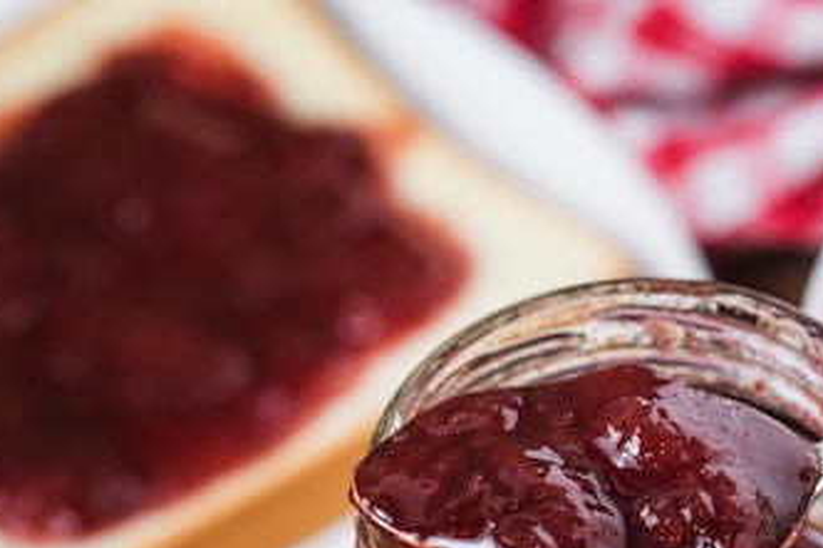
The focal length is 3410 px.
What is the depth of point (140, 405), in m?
0.510
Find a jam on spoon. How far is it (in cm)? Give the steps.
Location: (591, 489)
Opposite edges: (353, 489), (814, 484)
Apparent size = sqrt((814 - 353)^2 + (489 - 484)^2) = 461 px
Actual size ≈ 4.8 cm
Depth = focal length * actual size / apparent size = 3410 * 4.8 / 461 = 35.5 cm
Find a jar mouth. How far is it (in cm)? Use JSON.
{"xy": [725, 363], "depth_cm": 39.1}
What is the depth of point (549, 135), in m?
0.563
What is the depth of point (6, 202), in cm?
54.4
